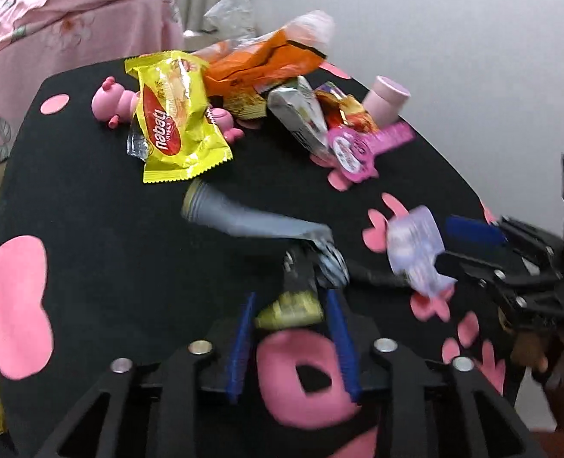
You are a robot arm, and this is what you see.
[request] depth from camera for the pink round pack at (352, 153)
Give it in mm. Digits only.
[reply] 221
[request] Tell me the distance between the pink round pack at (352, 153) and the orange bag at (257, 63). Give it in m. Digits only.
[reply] 0.113
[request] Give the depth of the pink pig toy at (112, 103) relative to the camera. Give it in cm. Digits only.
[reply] 17.0
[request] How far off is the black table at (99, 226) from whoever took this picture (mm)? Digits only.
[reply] 135
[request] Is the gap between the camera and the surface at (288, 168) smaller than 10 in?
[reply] Yes
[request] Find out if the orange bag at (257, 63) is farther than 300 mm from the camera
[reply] No
